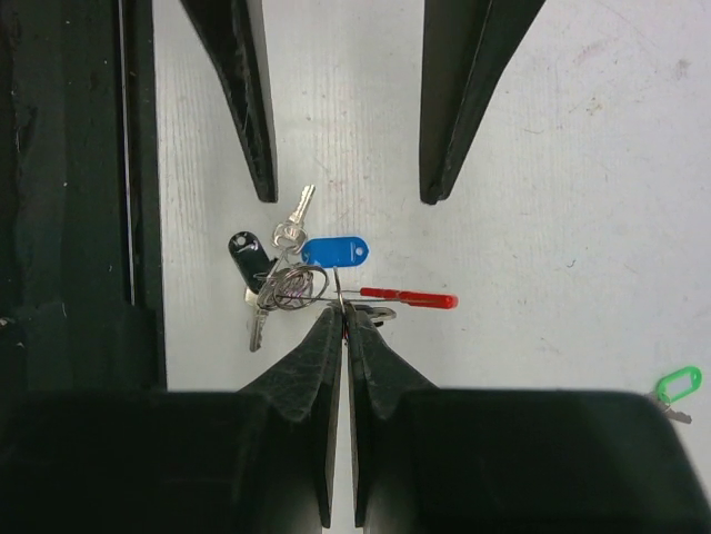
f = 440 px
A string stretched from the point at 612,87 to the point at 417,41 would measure 17.6 cm.
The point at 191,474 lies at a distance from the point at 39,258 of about 33.0 cm.
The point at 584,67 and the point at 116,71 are 37.0 cm apart.
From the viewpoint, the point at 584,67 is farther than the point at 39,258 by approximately 7.5 cm.
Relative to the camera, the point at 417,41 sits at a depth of 34.1 cm.
